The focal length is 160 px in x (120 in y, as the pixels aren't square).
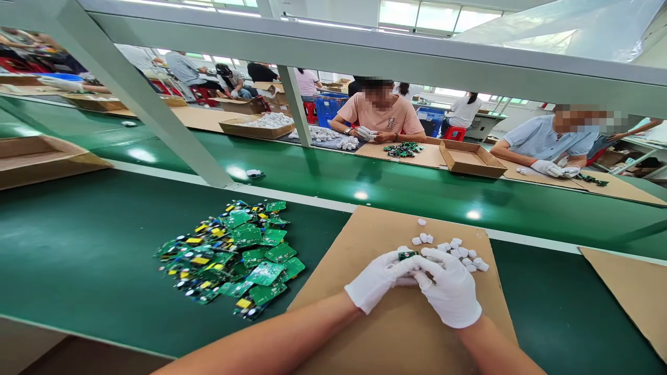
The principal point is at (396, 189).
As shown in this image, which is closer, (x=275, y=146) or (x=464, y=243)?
(x=464, y=243)

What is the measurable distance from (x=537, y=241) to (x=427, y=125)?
9.159 feet

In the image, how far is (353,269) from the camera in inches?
13.41

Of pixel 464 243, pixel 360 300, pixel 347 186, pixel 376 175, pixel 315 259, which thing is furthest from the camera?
pixel 347 186

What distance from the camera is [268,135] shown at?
82.6 centimetres

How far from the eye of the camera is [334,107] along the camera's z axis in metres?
2.794

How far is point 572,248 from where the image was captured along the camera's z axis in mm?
453

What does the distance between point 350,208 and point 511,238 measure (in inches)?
18.40

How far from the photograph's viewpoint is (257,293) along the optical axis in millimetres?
270

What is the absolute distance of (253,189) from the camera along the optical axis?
0.508 meters

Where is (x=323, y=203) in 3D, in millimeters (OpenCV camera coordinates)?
(-213, 55, 476)

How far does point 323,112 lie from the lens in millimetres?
3012

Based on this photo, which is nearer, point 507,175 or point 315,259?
point 315,259

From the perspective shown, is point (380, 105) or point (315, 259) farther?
point (380, 105)

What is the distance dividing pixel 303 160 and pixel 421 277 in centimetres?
98.8

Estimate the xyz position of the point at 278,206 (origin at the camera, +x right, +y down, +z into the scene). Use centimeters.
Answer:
(-32.2, 6.1, 44.4)

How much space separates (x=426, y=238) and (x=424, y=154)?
2.143ft

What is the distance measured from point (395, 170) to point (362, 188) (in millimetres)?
271

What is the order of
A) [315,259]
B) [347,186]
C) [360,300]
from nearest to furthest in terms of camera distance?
[360,300] → [315,259] → [347,186]

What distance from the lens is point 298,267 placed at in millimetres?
316

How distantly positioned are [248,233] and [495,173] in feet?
3.013

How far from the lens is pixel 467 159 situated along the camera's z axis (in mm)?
972

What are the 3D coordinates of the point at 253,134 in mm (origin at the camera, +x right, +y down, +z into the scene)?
(-736, -378, 837)
